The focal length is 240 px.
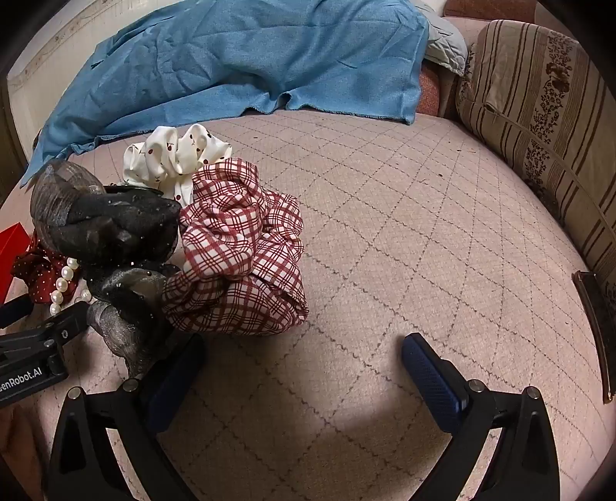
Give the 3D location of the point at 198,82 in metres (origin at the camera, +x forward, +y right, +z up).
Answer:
(0.294, -0.188, 0.328)

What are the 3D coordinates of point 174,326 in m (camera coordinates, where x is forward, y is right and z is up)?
(0.077, -0.048, -0.022)

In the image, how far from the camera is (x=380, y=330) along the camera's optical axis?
113 mm

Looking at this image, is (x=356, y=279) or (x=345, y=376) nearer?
(x=345, y=376)

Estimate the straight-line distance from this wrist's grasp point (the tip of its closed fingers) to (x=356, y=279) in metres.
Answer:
0.04

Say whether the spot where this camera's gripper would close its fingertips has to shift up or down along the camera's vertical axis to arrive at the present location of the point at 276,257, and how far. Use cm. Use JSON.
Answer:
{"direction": "up", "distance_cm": 4.0}

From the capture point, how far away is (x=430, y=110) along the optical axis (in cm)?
39.6

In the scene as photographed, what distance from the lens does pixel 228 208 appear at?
85 millimetres

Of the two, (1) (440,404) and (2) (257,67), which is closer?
(1) (440,404)

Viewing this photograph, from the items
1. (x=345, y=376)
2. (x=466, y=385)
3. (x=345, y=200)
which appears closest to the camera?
(x=466, y=385)

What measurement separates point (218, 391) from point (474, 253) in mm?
189

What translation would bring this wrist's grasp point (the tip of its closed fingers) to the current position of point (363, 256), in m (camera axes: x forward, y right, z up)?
(0.013, 0.035, 0.043)

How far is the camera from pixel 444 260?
14.0 centimetres

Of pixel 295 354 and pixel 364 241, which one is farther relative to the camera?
pixel 364 241

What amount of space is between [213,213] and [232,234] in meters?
0.01

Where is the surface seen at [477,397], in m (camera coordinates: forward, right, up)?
(0.054, 0.058, -0.044)

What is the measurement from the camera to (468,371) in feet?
0.31

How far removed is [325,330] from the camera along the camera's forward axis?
0.11 metres

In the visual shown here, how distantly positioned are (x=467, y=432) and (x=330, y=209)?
0.16 m

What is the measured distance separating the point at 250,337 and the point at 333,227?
0.295 feet

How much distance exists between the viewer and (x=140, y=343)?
0.242ft

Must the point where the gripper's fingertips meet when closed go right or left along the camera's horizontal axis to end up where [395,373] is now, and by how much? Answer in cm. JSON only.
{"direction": "right", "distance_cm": 4.2}

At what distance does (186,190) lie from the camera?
152mm

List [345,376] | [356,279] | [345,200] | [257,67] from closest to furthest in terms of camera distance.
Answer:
[345,376] < [356,279] < [345,200] < [257,67]

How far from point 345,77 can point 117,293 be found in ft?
1.49

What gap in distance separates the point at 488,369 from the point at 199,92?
517 mm

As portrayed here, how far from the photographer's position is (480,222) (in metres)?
0.17
